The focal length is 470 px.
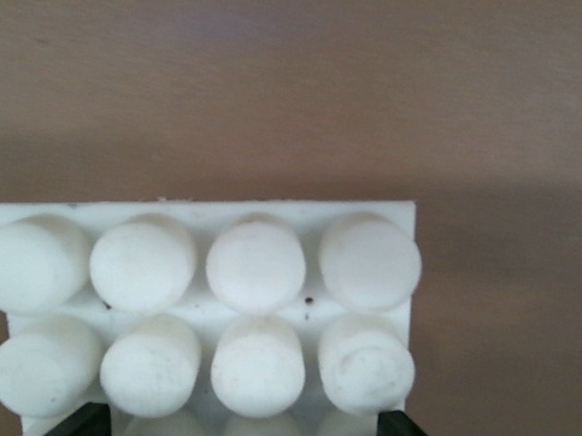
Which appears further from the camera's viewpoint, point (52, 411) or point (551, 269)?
point (551, 269)

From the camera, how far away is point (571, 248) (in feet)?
0.494

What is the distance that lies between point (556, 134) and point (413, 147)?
0.044 metres

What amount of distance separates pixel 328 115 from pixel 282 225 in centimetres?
3.8

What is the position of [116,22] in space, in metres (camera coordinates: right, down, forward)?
(-0.050, -0.056, 0.134)

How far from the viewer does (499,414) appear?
15.9cm

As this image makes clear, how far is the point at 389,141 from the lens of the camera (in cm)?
14.3

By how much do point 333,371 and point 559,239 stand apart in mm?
85

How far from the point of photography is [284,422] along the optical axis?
0.457 ft

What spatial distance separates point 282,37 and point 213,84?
0.024 m

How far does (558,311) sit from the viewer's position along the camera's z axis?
0.505ft

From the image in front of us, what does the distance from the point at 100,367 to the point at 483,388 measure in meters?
0.124

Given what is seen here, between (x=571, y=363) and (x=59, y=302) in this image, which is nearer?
(x=59, y=302)

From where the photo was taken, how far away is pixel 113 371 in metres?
0.129

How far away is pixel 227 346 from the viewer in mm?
129

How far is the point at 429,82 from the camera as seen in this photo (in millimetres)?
140

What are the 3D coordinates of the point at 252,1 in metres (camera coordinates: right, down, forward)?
(-0.011, -0.062, 0.135)

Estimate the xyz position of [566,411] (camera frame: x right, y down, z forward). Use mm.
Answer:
(96, 67, 160)

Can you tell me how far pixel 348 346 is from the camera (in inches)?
5.06
